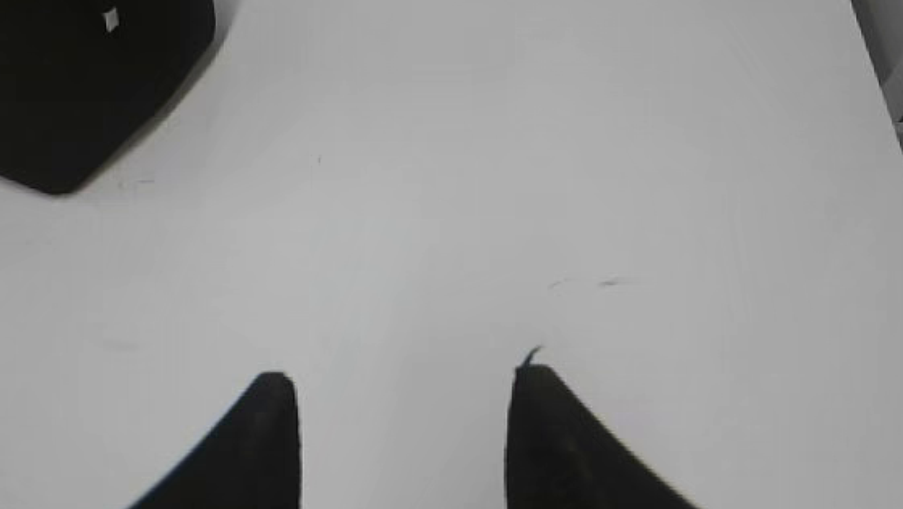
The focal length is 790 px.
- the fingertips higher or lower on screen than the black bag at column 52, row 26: lower
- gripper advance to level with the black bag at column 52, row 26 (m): 0.276
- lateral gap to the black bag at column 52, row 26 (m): left: 0.155
